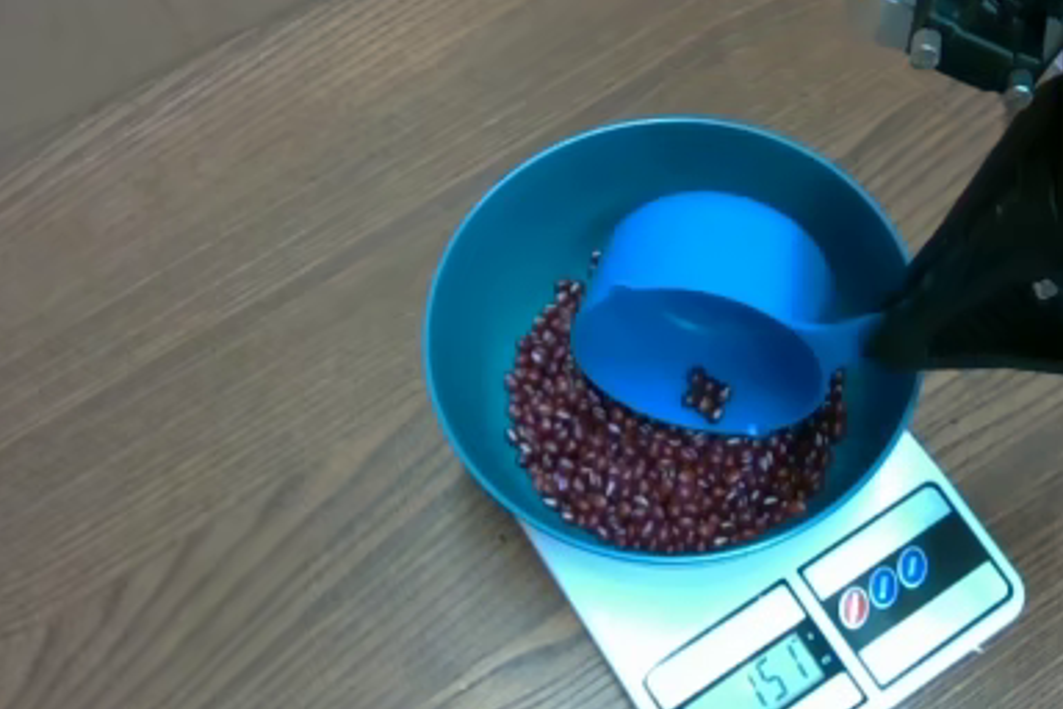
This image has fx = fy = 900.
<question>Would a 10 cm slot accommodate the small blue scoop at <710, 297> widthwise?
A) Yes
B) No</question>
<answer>A</answer>
